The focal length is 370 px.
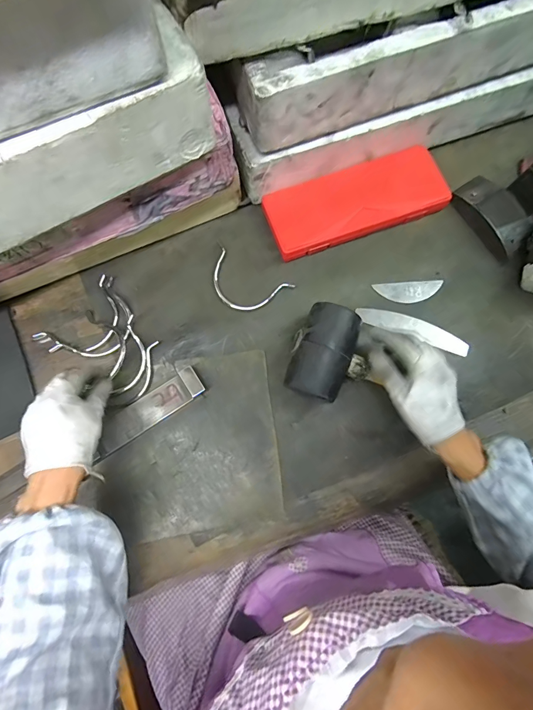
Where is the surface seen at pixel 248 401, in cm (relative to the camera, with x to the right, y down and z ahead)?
(-2.4, 6.1, 48.5)

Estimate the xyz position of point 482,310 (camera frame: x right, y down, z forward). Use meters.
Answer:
(0.304, -0.062, 0.518)

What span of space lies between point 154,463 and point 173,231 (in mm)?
317

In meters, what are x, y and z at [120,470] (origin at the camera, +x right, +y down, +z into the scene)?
(-0.184, 0.145, 0.463)

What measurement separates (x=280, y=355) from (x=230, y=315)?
0.088 metres

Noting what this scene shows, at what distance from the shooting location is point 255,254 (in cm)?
52.6

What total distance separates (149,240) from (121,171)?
0.194 meters

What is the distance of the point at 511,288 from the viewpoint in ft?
1.696

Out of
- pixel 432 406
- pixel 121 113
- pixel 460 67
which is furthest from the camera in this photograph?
pixel 460 67

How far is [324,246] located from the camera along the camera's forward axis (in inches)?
20.46

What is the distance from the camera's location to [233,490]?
462mm

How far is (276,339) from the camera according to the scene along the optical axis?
1.661ft

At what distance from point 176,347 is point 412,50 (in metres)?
0.425

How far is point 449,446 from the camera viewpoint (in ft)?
1.279

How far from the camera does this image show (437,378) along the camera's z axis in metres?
0.394

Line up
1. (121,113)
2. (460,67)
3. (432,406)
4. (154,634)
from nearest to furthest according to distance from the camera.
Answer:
(121,113) → (432,406) → (460,67) → (154,634)

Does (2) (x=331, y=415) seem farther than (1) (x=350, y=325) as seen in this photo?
Yes

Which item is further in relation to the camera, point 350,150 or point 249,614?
point 350,150

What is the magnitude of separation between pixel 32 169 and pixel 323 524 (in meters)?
0.472

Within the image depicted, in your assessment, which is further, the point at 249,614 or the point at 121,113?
the point at 249,614

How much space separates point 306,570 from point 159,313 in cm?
37.4

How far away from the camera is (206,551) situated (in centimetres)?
45.2

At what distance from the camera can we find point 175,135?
324mm
